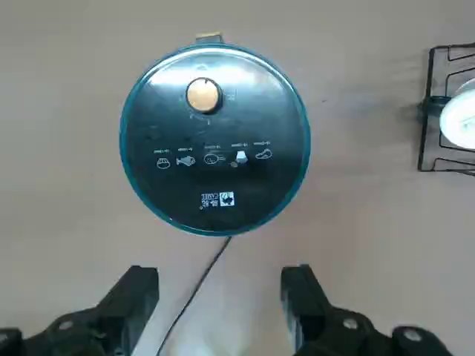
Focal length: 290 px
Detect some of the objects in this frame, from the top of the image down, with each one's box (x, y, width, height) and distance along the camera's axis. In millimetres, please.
- black wire dish rack: [418, 42, 57, 135], 515 mm
- white plate: [440, 90, 35, 59], 414 mm

